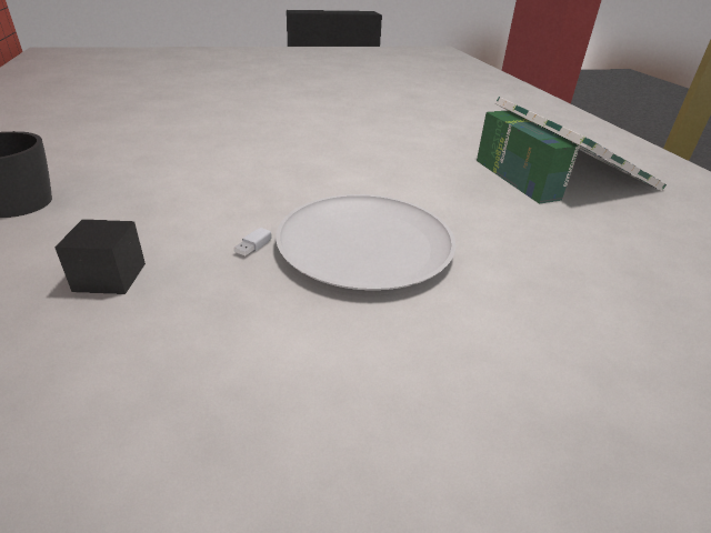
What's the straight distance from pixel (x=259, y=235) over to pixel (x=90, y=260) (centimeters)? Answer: roughly 12.8 cm
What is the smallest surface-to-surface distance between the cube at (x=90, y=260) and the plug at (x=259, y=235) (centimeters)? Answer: roughly 6.9 cm
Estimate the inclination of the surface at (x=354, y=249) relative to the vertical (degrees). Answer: roughly 90 degrees
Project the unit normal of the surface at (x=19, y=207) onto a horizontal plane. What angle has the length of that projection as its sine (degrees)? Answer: roughly 80 degrees
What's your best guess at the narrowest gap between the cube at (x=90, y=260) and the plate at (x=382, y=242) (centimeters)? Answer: roughly 10.4 cm
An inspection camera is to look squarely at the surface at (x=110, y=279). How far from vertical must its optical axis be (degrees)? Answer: roughly 90 degrees
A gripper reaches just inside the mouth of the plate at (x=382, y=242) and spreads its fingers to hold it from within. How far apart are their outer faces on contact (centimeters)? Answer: roughly 14.6 cm
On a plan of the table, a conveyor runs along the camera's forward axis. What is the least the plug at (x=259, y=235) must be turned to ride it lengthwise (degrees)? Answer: roughly 27 degrees
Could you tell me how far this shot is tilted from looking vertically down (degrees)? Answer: roughly 55 degrees
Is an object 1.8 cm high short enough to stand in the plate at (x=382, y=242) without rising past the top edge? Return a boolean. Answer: false
